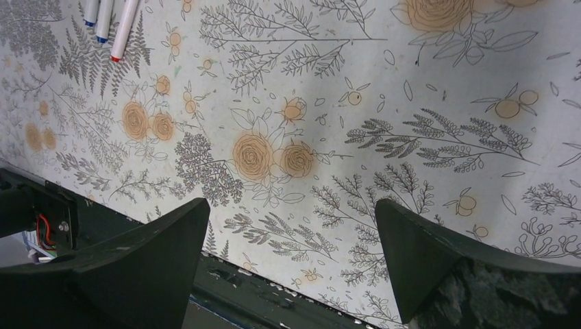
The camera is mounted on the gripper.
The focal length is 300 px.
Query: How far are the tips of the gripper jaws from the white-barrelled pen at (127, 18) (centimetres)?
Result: 26.0
